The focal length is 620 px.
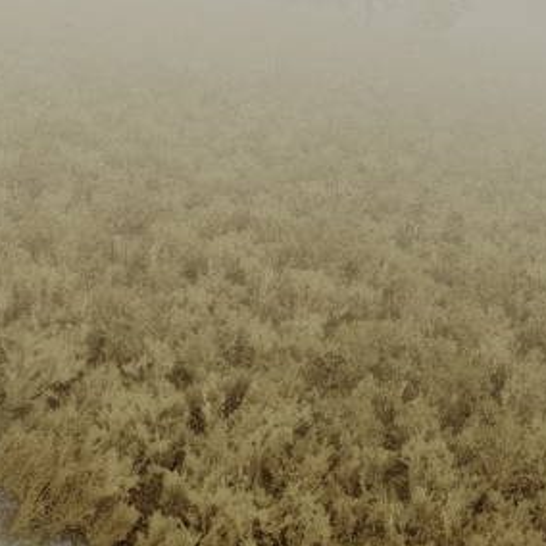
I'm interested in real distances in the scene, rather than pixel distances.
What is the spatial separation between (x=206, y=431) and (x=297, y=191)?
4.98m

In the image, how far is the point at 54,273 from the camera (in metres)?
6.24

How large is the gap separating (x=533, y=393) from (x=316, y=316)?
2.20m

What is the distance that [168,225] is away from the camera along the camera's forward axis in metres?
7.35

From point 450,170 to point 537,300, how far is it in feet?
16.7

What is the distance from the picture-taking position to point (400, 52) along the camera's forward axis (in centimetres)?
2684

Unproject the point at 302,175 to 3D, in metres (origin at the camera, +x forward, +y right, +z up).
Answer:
(10.46, 0.54, 1.72)

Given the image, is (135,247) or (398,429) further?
(135,247)

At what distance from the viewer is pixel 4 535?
4.02m

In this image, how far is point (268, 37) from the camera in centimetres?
2493

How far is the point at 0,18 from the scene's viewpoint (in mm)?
18995

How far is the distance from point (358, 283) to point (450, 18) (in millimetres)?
25755

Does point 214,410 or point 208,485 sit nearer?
point 208,485

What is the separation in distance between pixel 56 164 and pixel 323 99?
876 centimetres

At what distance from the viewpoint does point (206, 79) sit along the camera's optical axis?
1599cm

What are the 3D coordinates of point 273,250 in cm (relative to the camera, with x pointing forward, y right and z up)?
(816, 4, 34)

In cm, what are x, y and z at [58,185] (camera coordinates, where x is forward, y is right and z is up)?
(891, -300, 130)

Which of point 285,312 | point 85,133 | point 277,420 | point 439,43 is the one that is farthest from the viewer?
point 439,43

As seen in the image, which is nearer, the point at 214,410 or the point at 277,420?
the point at 277,420

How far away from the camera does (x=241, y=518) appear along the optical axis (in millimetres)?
4108

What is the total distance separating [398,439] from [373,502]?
2.38ft

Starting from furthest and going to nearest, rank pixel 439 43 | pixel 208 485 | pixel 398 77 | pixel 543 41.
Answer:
pixel 543 41, pixel 439 43, pixel 398 77, pixel 208 485

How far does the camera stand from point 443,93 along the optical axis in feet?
63.0
